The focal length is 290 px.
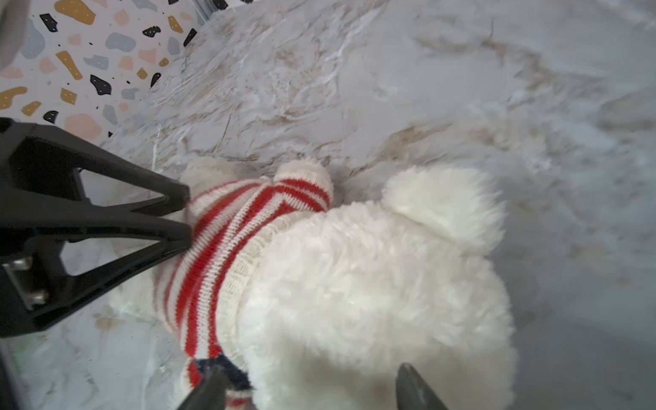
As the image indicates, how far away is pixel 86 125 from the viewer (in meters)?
0.587

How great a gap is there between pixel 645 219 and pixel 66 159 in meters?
0.327

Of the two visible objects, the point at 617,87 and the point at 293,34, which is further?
the point at 293,34

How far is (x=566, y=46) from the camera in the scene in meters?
0.262

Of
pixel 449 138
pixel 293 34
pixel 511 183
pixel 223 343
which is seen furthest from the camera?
pixel 293 34

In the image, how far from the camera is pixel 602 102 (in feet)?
0.735

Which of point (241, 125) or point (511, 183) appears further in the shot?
point (241, 125)

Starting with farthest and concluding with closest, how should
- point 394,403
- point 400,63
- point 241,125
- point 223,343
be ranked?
point 241,125, point 400,63, point 223,343, point 394,403

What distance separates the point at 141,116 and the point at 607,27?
2.215 feet

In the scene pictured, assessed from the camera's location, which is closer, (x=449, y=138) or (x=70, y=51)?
(x=449, y=138)

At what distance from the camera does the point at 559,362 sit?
15.7cm

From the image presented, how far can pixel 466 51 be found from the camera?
12.00 inches

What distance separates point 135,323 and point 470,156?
35.0cm

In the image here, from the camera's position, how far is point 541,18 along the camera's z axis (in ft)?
0.950

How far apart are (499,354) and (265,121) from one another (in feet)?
1.128

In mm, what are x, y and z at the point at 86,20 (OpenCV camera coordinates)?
(-490, -349, 562)

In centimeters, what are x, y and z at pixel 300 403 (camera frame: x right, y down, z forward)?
(-1.1, 7.4, 11.1)

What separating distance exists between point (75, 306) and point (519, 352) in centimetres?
23.5

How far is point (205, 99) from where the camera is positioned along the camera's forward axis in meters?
0.483

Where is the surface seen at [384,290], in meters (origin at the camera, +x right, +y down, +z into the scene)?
(0.022, 0.032, 0.113)

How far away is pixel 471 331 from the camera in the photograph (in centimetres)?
10.9

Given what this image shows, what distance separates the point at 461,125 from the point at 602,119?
89mm

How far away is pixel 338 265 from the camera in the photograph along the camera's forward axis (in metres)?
0.122
